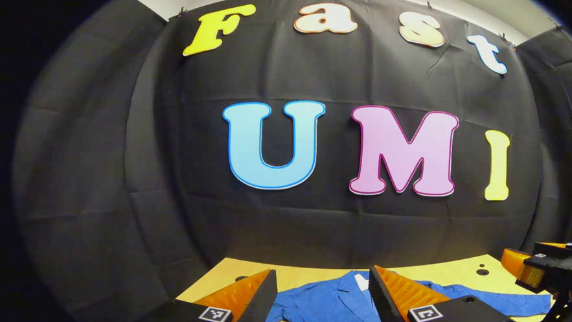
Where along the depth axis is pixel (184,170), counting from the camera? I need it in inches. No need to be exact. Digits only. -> 28
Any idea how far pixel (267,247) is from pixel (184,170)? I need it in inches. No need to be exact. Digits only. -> 18
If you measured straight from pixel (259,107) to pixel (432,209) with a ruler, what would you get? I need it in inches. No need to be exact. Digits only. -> 28
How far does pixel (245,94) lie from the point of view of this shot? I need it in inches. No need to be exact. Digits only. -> 26
